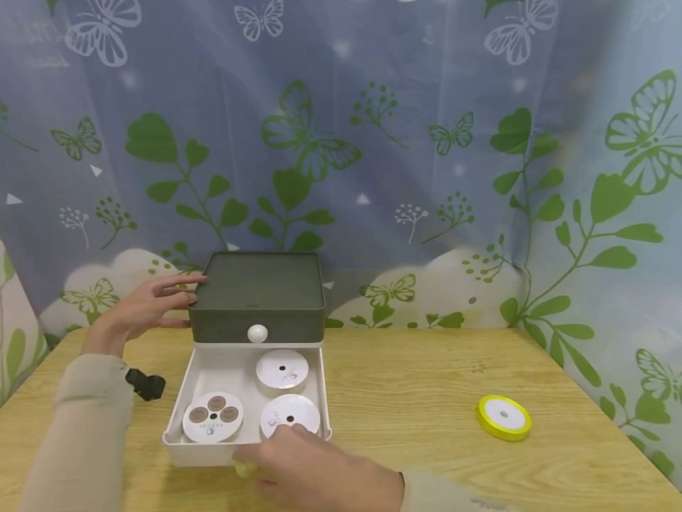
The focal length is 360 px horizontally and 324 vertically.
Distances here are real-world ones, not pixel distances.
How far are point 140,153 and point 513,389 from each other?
77.9 cm

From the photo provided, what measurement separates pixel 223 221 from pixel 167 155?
5.88 inches

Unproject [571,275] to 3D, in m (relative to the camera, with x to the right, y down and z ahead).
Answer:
(0.405, 0.039, 0.676)

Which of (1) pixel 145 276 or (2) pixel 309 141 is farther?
(1) pixel 145 276

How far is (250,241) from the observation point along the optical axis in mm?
657

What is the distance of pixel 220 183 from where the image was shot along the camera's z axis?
1.928 ft

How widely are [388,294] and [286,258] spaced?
0.757ft

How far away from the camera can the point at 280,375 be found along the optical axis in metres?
0.519

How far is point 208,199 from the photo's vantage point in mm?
601

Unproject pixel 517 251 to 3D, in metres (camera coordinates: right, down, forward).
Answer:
(0.345, -0.010, 0.742)

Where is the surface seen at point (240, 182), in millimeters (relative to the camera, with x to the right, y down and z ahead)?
(-171, -138, 592)

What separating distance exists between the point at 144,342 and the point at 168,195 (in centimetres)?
35.4

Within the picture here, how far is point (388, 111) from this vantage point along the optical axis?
1.813 feet

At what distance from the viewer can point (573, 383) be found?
2.272 feet

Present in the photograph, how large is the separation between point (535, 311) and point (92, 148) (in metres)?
0.894

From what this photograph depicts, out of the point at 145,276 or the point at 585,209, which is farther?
the point at 145,276

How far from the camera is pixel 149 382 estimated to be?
1.411 ft

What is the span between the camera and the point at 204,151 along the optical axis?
0.558m

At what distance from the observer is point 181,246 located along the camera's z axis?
2.103ft

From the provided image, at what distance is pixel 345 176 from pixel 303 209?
9.5 centimetres

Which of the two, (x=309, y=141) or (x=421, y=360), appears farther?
(x=421, y=360)

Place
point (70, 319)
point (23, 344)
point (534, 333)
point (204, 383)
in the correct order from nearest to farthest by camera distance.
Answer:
1. point (204, 383)
2. point (23, 344)
3. point (70, 319)
4. point (534, 333)

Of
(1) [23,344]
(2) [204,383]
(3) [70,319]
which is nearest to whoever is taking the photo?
(2) [204,383]
